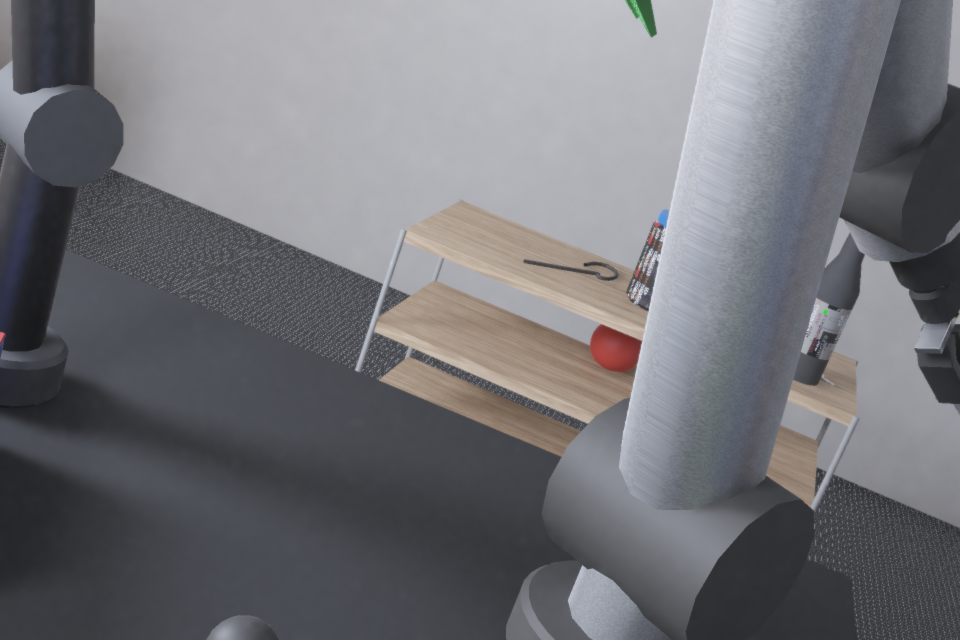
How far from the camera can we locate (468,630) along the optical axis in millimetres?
776

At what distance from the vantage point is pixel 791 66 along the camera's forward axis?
57.0cm

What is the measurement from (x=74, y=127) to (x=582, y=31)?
2830mm

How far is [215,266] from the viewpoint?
11.441ft

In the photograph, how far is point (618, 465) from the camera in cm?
72.7

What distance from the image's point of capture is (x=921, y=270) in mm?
890

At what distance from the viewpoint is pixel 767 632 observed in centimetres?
89.8

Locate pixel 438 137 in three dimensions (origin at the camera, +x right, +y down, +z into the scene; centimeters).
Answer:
(-12.0, -52.6, 366.1)

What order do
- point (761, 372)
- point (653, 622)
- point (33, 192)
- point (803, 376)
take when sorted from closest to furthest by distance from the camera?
point (761, 372) < point (653, 622) < point (33, 192) < point (803, 376)

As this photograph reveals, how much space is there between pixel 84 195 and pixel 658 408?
10.692ft

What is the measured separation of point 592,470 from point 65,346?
1.256 feet

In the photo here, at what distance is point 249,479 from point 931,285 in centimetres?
49.4

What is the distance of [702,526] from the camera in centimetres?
68.7

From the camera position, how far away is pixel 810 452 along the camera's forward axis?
75.14 inches

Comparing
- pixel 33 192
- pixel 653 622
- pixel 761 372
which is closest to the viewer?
pixel 761 372

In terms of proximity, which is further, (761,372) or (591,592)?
(591,592)

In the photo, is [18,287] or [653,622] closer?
[653,622]

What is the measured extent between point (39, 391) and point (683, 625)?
1.471 ft

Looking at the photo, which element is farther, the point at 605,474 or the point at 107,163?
the point at 107,163

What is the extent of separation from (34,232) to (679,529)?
443 mm

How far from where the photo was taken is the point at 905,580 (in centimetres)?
306.5

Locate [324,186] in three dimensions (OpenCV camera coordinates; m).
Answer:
(-0.464, -0.399, 3.794)

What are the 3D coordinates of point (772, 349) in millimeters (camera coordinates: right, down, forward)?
(149, 15, 647)
